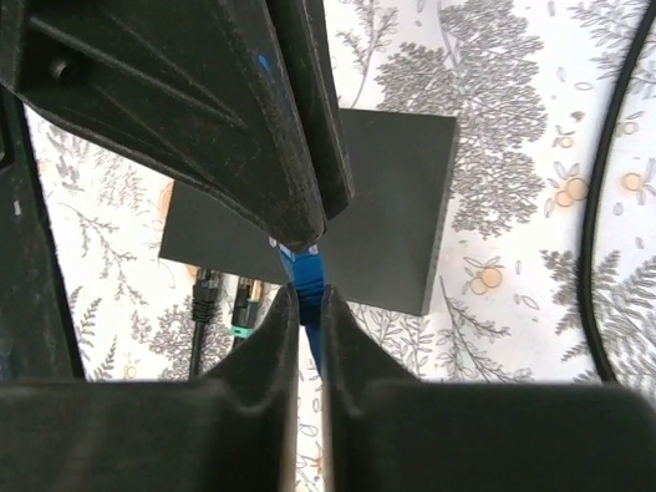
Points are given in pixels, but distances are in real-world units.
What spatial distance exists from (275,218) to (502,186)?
0.17 metres

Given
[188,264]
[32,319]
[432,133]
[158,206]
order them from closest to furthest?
[432,133] → [188,264] → [158,206] → [32,319]

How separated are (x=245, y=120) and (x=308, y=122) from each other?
1.9 cm

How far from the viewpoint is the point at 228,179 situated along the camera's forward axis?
123 millimetres

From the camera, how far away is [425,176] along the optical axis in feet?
0.79

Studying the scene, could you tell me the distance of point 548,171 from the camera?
0.25 m

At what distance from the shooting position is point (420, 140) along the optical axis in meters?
0.24

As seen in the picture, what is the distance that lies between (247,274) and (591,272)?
172 mm

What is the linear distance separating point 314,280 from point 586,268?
0.15 metres

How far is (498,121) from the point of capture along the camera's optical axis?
0.26 metres

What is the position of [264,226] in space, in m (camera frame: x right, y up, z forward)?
(-0.017, 0.005, 0.129)

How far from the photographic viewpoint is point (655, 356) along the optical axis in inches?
8.82

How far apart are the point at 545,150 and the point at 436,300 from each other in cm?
9.5

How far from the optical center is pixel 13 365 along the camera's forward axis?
1.165 ft

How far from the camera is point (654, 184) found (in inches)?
9.07

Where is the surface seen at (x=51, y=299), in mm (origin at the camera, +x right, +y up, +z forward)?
(-201, -39, 350)

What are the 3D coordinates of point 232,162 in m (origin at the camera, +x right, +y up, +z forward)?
(-0.023, 0.020, 0.118)

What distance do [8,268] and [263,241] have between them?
23.3 cm

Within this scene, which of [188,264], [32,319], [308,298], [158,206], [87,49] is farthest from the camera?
[32,319]

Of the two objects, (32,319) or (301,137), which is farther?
(32,319)

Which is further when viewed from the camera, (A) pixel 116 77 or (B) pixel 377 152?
(B) pixel 377 152

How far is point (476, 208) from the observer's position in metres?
0.26

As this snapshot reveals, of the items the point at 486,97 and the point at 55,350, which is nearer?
the point at 486,97
